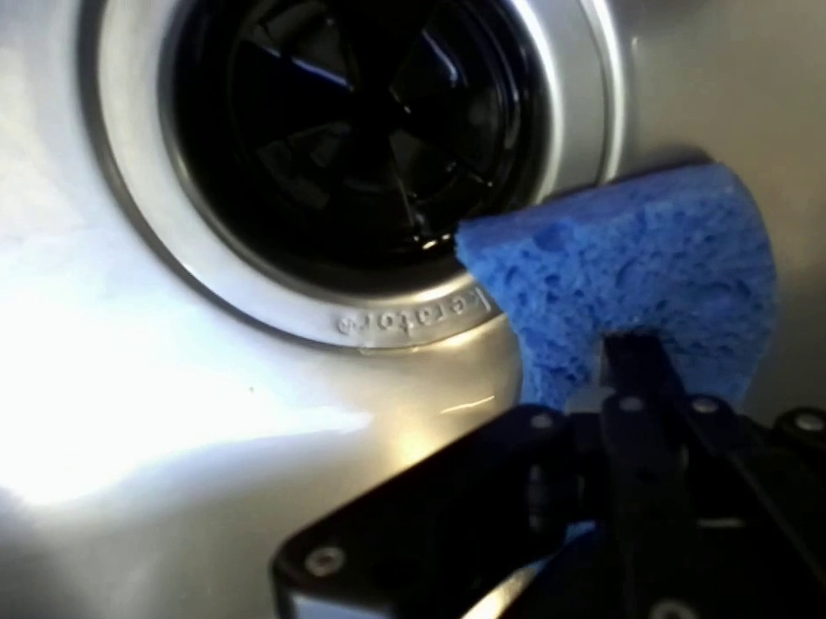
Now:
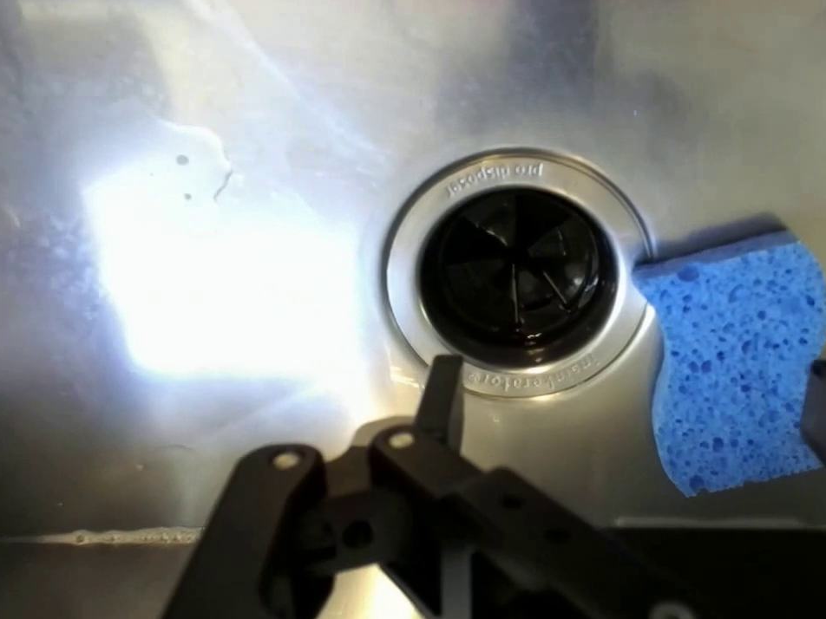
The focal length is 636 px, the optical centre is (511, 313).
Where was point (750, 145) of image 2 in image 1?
out of view
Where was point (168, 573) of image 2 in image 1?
out of view
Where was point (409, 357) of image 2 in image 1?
[220, 315]
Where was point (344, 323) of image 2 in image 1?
[74, 278]
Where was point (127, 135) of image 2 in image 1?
out of view
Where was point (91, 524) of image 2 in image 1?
out of view
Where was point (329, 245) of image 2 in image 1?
out of view
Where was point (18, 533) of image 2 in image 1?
out of view
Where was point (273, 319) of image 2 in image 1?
out of view
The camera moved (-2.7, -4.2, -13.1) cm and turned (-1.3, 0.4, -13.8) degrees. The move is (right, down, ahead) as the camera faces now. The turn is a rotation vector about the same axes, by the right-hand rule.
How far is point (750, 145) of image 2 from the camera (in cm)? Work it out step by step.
Same point in image 1: out of view, so can't triangulate
Depth by eye ≈ 25.0 cm
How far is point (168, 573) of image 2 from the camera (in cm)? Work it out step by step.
Same point in image 1: out of view, so can't triangulate
Depth by eye ≈ 32.3 cm
